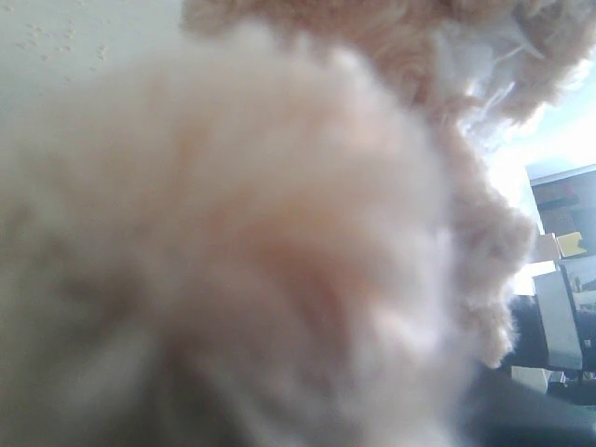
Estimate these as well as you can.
What's the distance from my viewpoint to point x=170, y=14? (in inches) Round it. Tell me briefly.
Depth: 12 in.
What's the distance from my viewpoint to point x=88, y=86? (in inches) Round it. Tell me briefly.
Depth: 9 in.
What's the distance from my viewpoint to point x=140, y=43? (in inches) Round it. Tell me briefly.
Depth: 11 in.
What's the distance from my viewpoint to point x=78, y=76? (in inches) Round it. Tell me briefly.
Depth: 9 in.
What's the distance from my viewpoint to point x=86, y=56? (in inches) Round it. Tell me briefly.
Depth: 9 in.
What's the distance from my viewpoint to point x=62, y=16? (in inches) Round it. Tell me briefly.
Depth: 9 in.
Depth reading at point x=93, y=82? (in inches) Round it. Answer in a sentence.
I'd estimate 9 in.
